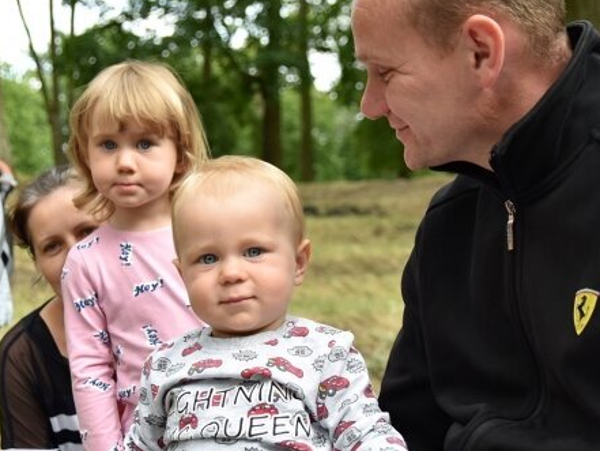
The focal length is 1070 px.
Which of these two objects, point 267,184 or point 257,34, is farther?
point 257,34

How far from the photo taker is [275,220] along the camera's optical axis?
190 centimetres

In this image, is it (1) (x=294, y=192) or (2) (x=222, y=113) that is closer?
(1) (x=294, y=192)

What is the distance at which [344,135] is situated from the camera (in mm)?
41548

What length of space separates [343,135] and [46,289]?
34.3m

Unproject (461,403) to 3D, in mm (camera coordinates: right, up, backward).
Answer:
(279, -307, -1841)

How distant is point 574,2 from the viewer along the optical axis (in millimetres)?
9283

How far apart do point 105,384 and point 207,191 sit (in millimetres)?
639

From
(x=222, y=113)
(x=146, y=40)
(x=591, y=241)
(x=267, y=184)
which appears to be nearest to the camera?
(x=591, y=241)

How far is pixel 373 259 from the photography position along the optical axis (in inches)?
386

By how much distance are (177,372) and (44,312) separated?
2.61ft

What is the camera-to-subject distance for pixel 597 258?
1.58m

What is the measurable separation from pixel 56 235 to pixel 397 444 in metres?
1.28

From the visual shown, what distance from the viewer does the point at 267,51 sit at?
577 inches

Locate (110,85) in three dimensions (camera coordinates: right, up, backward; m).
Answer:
(-0.44, 0.32, -2.47)

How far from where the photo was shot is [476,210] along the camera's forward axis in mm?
1961

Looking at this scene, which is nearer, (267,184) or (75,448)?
(267,184)

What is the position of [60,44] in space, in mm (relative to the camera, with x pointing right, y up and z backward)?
(-3071, 2319, -13681)

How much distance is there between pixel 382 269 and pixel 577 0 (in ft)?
9.31

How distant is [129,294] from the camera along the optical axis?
237cm

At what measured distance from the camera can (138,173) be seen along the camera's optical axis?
95.7 inches

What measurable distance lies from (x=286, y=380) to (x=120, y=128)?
0.92 m

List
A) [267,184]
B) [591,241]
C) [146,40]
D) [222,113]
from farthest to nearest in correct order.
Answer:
[222,113] → [146,40] → [267,184] → [591,241]
